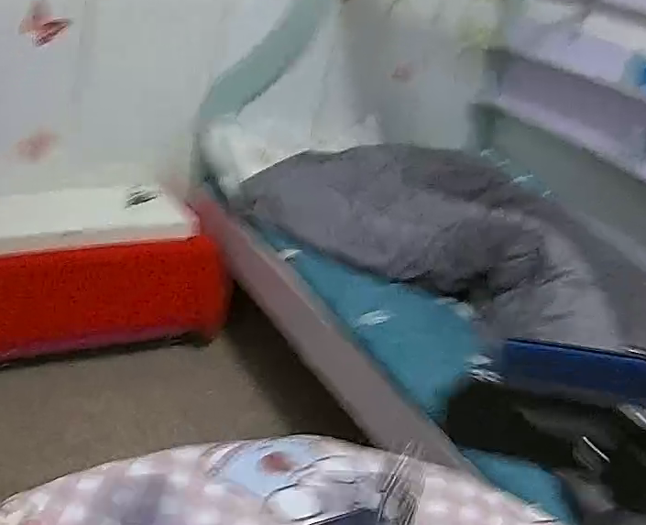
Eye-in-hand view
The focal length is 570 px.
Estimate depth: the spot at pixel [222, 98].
1.65 meters
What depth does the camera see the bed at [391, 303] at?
1.22 meters
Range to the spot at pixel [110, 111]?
1.49 meters
